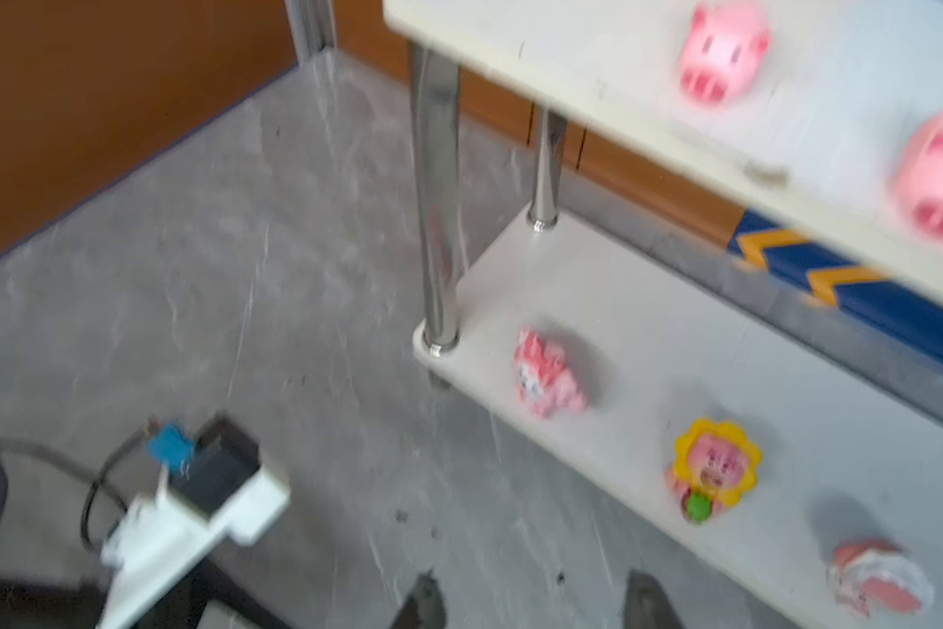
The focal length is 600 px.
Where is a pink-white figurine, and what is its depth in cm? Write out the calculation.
Location: (546, 372)
Endpoints: (522, 330), (559, 412)
Span in the image = sqrt((559 - 522)^2 + (412 - 330)^2) = 90 px
Real span ≈ 6.1 cm
Distance from the camera = focal length * real span / span in the image = 600 * 6.1 / 90 = 40.7 cm
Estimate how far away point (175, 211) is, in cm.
62.6
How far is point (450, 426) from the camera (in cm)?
51.8
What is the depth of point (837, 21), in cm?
29.6
